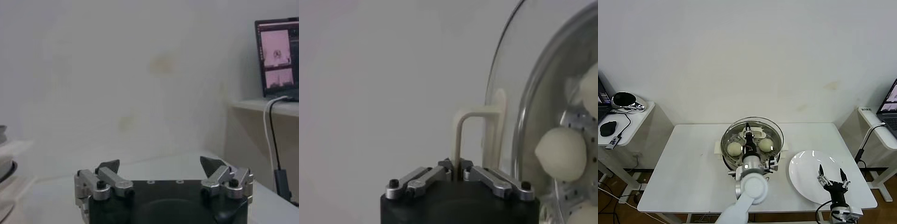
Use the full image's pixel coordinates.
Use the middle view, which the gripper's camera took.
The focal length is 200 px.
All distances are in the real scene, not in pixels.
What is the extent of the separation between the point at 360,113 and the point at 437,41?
270mm

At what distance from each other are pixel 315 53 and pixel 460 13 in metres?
0.371

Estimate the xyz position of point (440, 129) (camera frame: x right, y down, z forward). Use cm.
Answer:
(-2.1, 4.6, 53.1)

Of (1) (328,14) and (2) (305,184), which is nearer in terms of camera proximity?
(1) (328,14)

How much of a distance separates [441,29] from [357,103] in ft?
0.928

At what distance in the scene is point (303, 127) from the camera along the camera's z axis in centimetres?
52.1

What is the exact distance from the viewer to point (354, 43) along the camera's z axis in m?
0.486

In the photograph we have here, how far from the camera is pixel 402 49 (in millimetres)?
491

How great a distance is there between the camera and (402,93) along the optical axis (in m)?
0.510

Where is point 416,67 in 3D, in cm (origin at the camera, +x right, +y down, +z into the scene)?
(-7.9, -11.1, 50.0)

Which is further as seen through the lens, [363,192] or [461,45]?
[363,192]

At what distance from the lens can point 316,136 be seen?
0.526 meters

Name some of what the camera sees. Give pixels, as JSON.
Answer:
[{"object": "cover", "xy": [513, 86]}]

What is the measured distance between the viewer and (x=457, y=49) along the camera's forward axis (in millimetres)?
496

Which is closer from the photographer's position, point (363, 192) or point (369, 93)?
point (369, 93)

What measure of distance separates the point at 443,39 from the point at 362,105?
26.6 cm

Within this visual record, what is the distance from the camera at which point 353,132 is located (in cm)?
52.7

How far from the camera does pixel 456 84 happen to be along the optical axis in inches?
20.10
